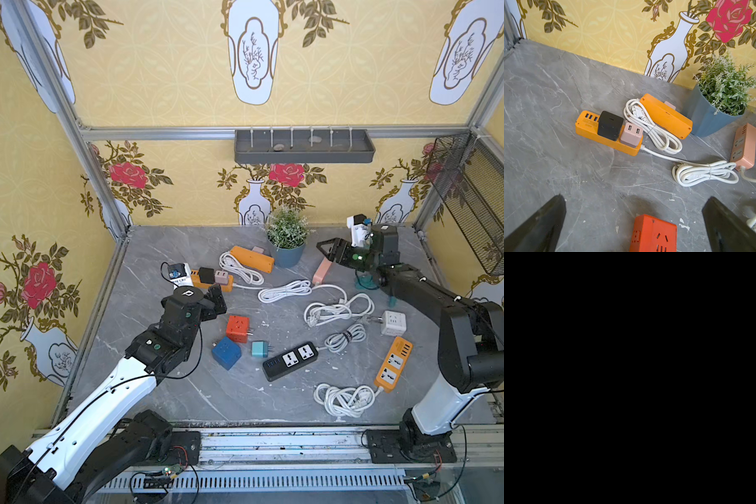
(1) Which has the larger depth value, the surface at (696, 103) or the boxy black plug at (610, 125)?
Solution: The surface at (696, 103).
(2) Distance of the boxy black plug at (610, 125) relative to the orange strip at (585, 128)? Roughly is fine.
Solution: 7cm.
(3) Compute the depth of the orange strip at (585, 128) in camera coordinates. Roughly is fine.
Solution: 33cm.
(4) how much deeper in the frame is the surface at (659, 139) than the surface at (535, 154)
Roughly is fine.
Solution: 7cm.
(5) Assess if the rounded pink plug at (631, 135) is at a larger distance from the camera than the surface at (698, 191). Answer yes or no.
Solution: No.
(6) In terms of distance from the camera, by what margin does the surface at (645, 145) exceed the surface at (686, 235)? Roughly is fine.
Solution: 9cm.
